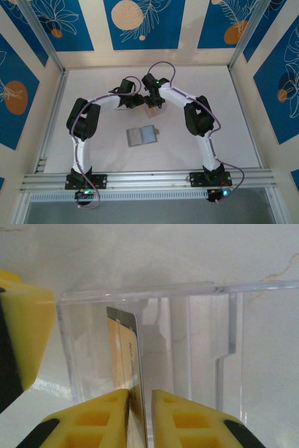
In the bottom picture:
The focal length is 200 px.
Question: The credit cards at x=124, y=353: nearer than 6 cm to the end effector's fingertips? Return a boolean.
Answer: true

